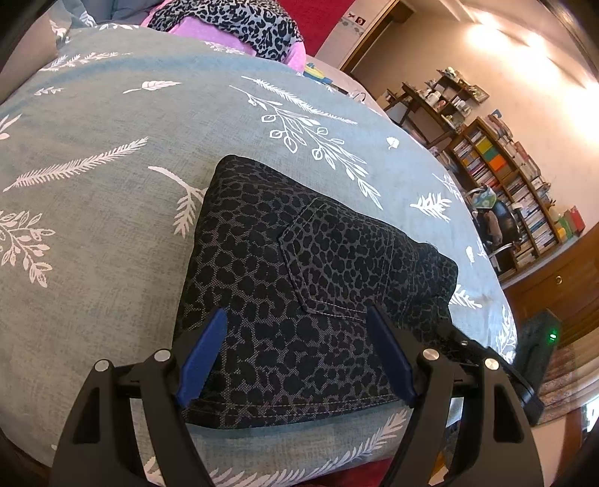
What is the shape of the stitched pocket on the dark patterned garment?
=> The pocket is roughly five-sided, with a pointed end.
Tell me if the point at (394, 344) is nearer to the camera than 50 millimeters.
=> No.
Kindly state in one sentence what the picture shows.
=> The picture shows a gripper facing a folded, animal-print garment on a leaf-patterned bed in a furnished room.
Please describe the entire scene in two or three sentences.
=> A folded dark garment with a leopard-style print lies on a bed covered by a grey-blue spread with white leaf motifs, with the two gripper fingers positioned in front of it. More fabric, including a pink item and a black-and-white patterned one, lies at the far side of the bed. A bookcase filled with books, a dark chair and a wooden surface are visible on the right side of the tilted, wide-angle view.
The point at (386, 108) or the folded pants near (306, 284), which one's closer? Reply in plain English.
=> Between the folded pants near (306, 284) and the point at (386, 108), the one more in the foreground is the folded pants near (306, 284).
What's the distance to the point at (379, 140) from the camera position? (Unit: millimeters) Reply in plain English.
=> The distance between the lens and the point at (379, 140) is 560 millimeters.
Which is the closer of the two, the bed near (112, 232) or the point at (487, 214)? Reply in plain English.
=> Comparing the bed near (112, 232) with the point at (487, 214), the nearer to the camera is the bed near (112, 232).
